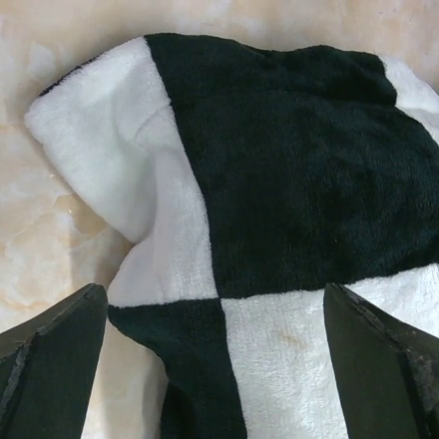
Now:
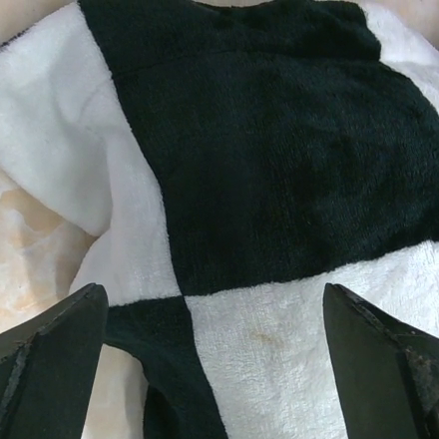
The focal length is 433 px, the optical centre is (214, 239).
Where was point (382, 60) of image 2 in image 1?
[397, 106]
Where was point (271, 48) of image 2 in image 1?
[307, 89]
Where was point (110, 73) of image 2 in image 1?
[169, 100]
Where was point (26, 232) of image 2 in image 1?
[74, 234]
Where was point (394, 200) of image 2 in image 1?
[408, 226]
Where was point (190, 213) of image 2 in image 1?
[231, 225]
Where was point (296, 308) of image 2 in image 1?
[321, 314]
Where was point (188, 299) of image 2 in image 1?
[223, 302]
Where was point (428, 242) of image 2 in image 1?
[435, 265]
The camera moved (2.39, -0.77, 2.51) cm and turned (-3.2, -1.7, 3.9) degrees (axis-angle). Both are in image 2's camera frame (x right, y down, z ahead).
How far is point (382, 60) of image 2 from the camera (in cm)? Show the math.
Match in image 1: (397, 106)
Lens distortion: small
Corrected for the turn = (397, 106) rotated by (3.2, 1.7, -3.9) degrees = (406, 64)
Parallax in x = 406 − 382 = 24 px
Pixels from centre = 406 − 214 = 192 px
Depth = (focal length × move right − pixels from centre × move ahead) ÷ parallax = (433 × 2.39 − 192 × 2.51) ÷ 24 = (1034.87 − 481.92) ÷ 24 = 552.95 ÷ 24 = 23.0 cm
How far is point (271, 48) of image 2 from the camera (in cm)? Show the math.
Match in image 1: (307, 89)
Lens distortion: small
Corrected for the turn = (307, 89) rotated by (3.2, 1.7, -3.9) degrees = (311, 54)
Parallax in x = 311 − 271 = 40 px
Pixels from centre = 311 − 214 = 97 px
Depth = (focal length × move right − pixels from centre × move ahead) ÷ parallax = (433 × 2.39 − 97 × 2.51) ÷ 40 = (1034.87 − 243.47) ÷ 40 = 791.4 ÷ 40 = 19.8 cm
